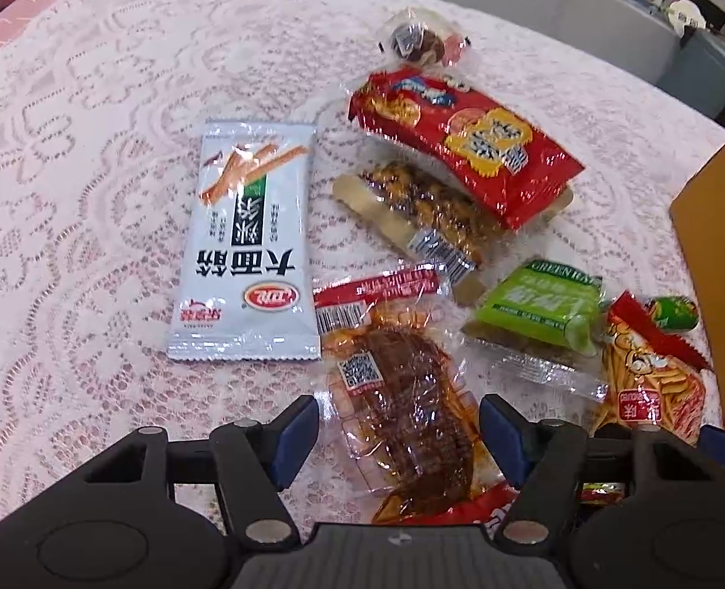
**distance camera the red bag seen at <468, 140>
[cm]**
Estimated at 19.3 cm.

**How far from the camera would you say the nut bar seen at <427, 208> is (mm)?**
Roughly 206 mm from the viewpoint.

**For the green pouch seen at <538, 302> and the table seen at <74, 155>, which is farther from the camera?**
The table is further away.

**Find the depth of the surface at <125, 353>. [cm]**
It's roughly 16.5 cm from the lens.

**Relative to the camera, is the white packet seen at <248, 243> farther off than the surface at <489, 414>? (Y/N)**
Y

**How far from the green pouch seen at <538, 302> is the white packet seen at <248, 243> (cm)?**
My estimate is 12.9 cm.

